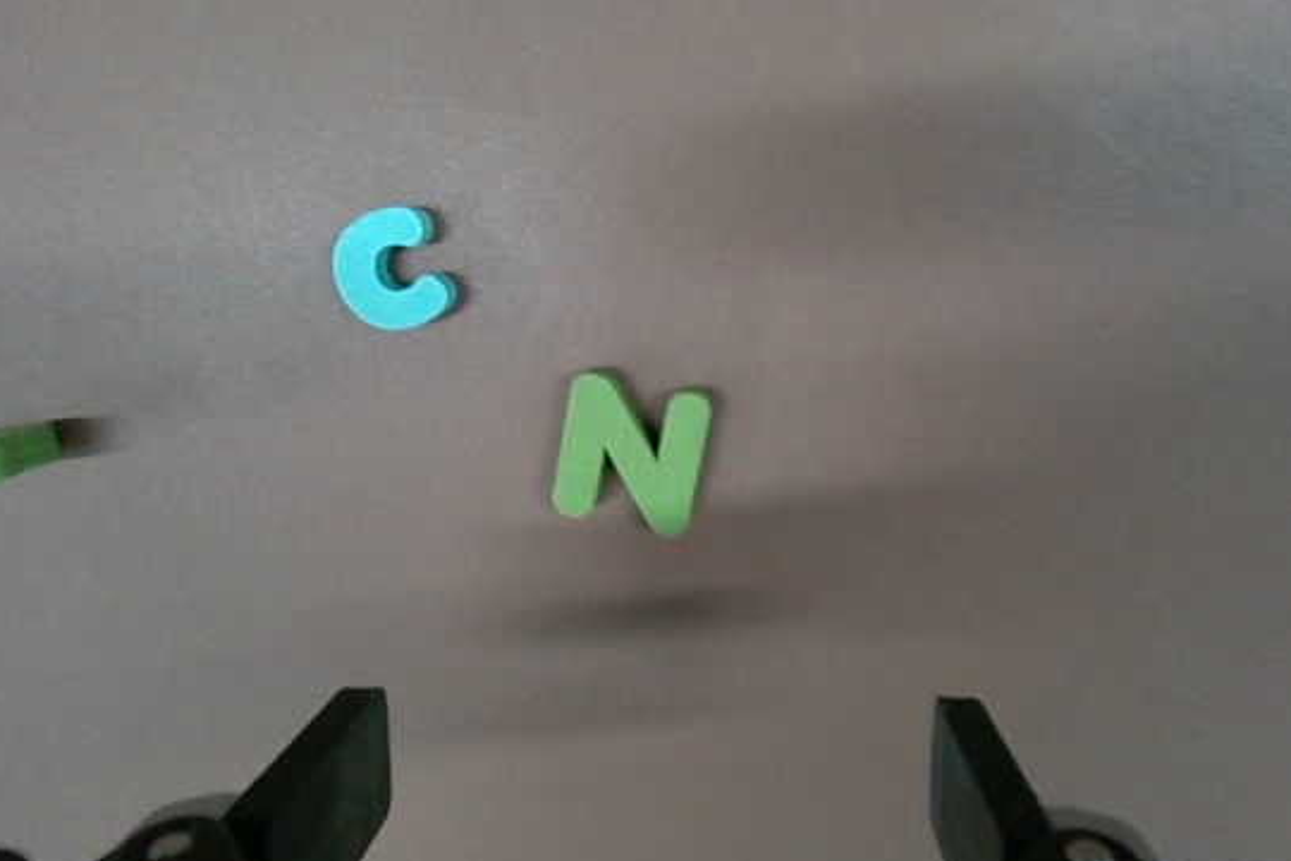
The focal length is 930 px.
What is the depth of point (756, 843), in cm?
22.2
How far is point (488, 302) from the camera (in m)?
0.198
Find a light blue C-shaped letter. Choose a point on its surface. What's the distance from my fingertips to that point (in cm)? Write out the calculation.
Where the fingertips would meet: at (661, 741), depth ≈ 16.4 cm
Light blue C-shaped letter: at (390, 307), depth ≈ 19.1 cm
Ahead = object depth − fingertip depth = 19.1 − 16.4 = 2.7 cm
Right of the fingertips ≈ -5.7 cm
Down from the fingertips ≈ -7.9 cm
Distance = √(ahead² + right² + down²) = √(2.7² + (-5.7)² + (-7.9)²) = 10.1 cm
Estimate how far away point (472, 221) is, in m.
0.194
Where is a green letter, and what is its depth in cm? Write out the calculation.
Location: (603, 426)
Edges: (563, 441), (699, 466)
Span in pixels = √((699 − 563)² + (466 − 441)²) = 138 px
True span ≈ 2.9 cm
Depth = focal length × true span ÷ span in pixels = 930 × 2.9 ÷ 138 = 19.5 cm
